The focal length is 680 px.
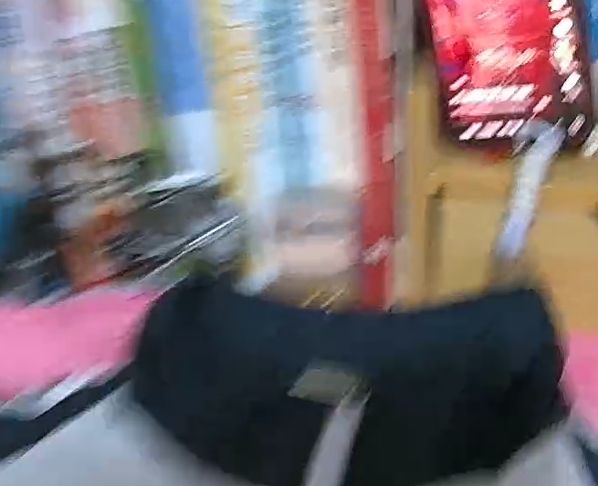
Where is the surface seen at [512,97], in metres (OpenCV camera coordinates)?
(0.099, -0.069, 0.303)

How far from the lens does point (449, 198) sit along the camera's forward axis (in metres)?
0.32

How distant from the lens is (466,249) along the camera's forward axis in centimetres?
32.0

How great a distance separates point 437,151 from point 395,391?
11.7cm

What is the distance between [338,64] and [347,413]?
0.17 meters

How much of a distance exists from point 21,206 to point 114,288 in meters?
0.07

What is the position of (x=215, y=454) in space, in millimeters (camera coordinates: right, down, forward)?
(-30, 79, 248)

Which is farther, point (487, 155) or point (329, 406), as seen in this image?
point (487, 155)

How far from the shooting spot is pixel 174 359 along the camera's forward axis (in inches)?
10.78

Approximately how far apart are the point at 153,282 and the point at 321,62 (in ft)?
0.50

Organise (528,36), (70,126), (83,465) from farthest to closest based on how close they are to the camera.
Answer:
(70,126) → (528,36) → (83,465)

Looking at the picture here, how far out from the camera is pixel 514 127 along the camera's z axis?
0.30 m

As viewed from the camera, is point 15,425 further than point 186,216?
No

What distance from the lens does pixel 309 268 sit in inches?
14.50

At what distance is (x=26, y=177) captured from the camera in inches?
14.42

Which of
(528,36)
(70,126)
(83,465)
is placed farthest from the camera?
(70,126)

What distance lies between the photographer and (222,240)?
0.38 m

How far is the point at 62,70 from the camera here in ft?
1.16

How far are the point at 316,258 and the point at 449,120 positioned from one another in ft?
0.34

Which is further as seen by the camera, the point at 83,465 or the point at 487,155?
the point at 487,155

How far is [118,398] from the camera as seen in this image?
0.907ft

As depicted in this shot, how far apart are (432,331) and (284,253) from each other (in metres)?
0.12

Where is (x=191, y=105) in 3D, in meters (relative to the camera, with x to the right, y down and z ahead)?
(-0.056, -0.075, 0.365)
